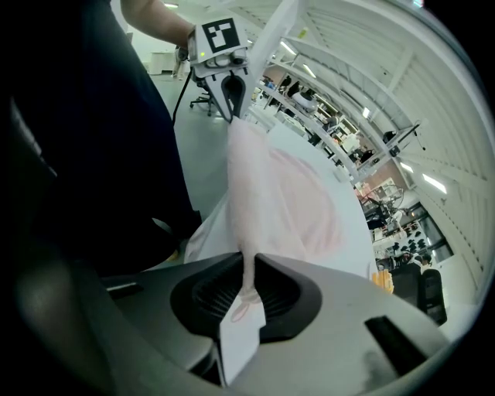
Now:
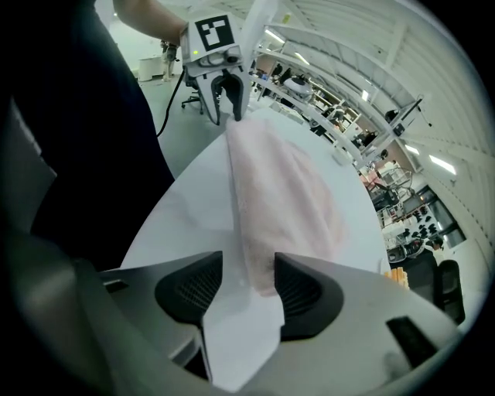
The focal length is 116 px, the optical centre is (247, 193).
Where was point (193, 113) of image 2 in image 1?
[201, 114]
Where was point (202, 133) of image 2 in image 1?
[207, 134]
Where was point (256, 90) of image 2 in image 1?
[261, 96]
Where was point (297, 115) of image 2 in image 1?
[300, 127]
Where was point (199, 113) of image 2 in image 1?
[207, 114]
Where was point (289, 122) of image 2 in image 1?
[300, 140]
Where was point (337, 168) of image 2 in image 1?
[337, 185]
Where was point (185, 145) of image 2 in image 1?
[191, 145]
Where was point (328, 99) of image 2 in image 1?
[329, 112]
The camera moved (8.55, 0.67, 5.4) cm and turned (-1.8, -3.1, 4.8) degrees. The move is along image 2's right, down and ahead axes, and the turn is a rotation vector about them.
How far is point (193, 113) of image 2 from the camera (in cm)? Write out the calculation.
Same point in image 1: (201, 114)
Lens distortion: too large to triangulate
Depth by eye ≈ 157.6 cm
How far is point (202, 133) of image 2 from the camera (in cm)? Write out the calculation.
Same point in image 1: (207, 134)
Lens distortion: too large to triangulate
Depth by eye ≈ 139.3 cm
